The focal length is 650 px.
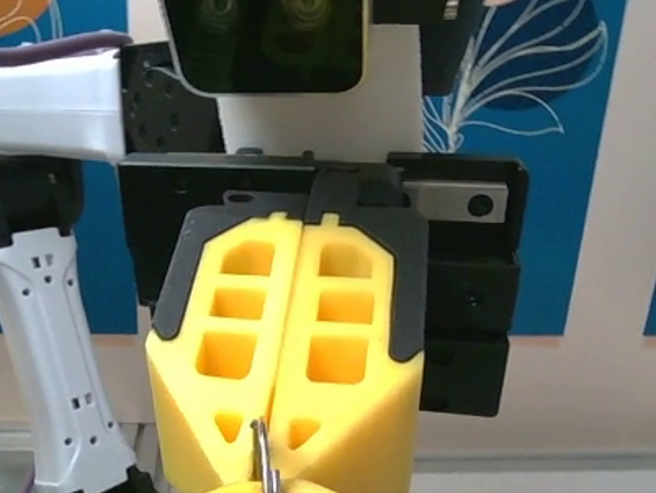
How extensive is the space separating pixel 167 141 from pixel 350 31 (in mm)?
146

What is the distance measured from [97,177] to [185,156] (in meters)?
0.577

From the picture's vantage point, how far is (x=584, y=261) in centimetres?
82.1

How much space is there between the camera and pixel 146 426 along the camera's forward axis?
78.3cm

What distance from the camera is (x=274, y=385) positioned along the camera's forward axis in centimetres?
10.8

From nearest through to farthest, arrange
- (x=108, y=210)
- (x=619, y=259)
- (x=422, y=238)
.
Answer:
(x=422, y=238) < (x=108, y=210) < (x=619, y=259)

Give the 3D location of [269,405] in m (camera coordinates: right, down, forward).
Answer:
(-0.010, 0.027, 0.106)

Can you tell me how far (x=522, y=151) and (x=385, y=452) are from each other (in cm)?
70.5

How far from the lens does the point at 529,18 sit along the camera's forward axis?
0.726 meters

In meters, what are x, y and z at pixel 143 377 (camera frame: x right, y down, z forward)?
(-0.228, 0.161, 0.768)

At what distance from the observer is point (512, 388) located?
861 mm

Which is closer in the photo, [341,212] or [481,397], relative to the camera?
[341,212]

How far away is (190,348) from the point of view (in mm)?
113

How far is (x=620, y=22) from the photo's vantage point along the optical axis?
0.744 m

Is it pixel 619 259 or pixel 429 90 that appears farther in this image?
pixel 619 259

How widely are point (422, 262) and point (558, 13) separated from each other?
692mm

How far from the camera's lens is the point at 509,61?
735 millimetres
